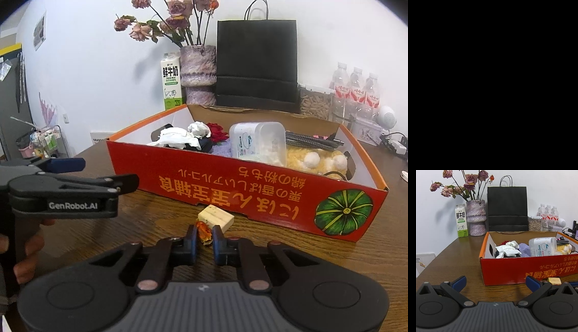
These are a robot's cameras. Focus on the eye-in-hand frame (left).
### need distance the spot at pixel (191, 212) to the pale yellow block at (216, 216)
Report lengths in cm. Round it. Write numbers in words.
four centimetres

### need distance the red cardboard box at (255, 189) to the small orange wrapped candy at (204, 232)
Report lengths in cm. Round it. Write numbers in words.
six centimetres

### need distance the spot at pixel (68, 184) to the spot at pixel (65, 127)
Report lengths in cm. Round it. Write numbers in words.
one hundred seventy-two centimetres

### need distance the spot at pixel (267, 105) to the spot at pixel (236, 218)
Report lengths in cm. Round it. Write numbers in words.
forty-five centimetres

### need distance the spot at pixel (293, 68) to the spot at pixel (180, 77)
Report lengths in cm. Round it. Write numbers in words.
forty centimetres

### Assess if the spot at pixel (293, 68) is at a larger distance from the camera than the red cardboard box at (255, 189).
yes

### From where this photo was taken, how far away is the small orange wrapped candy at (204, 232)? Report lengths in cm. Round it. Write numbers in words.
seventeen centimetres

